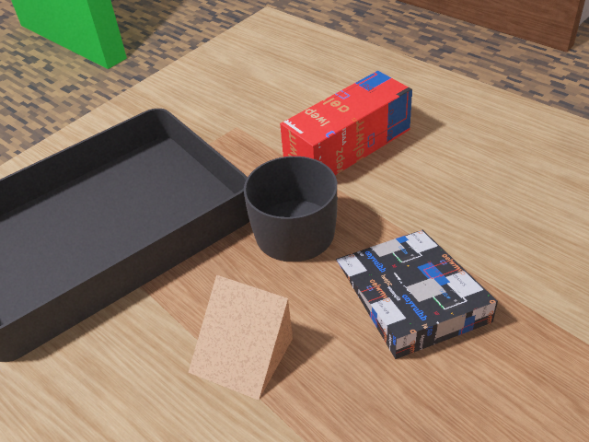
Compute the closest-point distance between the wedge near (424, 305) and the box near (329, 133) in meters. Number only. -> 0.104
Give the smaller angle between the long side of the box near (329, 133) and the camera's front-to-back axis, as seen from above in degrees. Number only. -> 55
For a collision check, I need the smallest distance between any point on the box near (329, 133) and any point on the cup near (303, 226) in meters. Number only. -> 0.025
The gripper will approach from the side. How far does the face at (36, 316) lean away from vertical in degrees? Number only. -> 0
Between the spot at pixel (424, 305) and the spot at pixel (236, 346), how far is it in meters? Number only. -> 0.164
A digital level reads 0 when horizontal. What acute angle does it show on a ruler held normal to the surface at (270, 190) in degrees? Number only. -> 4
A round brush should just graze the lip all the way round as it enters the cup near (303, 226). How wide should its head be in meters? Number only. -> 0.085
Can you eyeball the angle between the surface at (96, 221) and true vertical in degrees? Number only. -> 90
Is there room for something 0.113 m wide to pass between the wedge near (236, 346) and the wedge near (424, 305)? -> nope
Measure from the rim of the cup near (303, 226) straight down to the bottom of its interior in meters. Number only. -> 0.056
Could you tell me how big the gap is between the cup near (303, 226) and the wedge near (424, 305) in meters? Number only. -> 0.015
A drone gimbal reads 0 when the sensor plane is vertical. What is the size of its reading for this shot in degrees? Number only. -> 45
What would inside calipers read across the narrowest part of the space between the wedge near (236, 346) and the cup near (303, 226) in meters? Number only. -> 0.074
